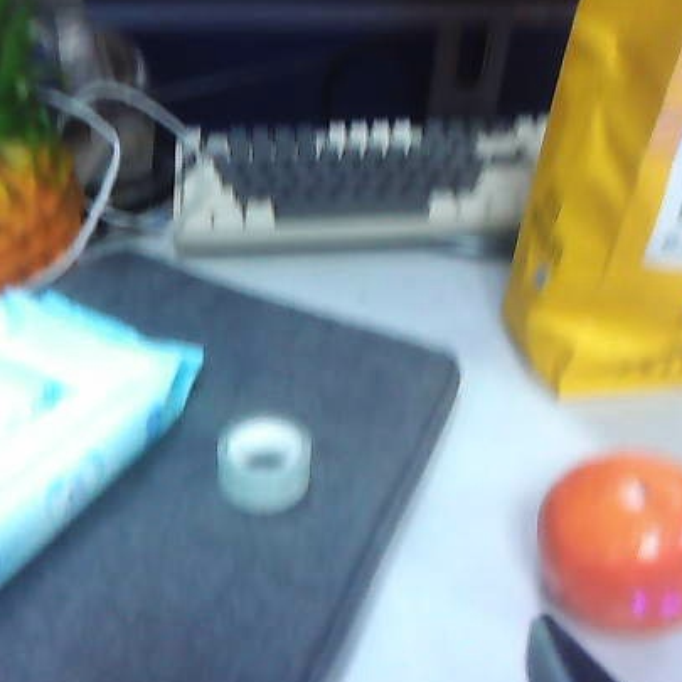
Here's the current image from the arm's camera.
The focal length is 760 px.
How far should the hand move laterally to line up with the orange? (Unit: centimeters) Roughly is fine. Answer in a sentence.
Taken left-right from the claw, the orange is located 14cm to the right.
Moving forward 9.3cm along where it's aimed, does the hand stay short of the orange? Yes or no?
yes
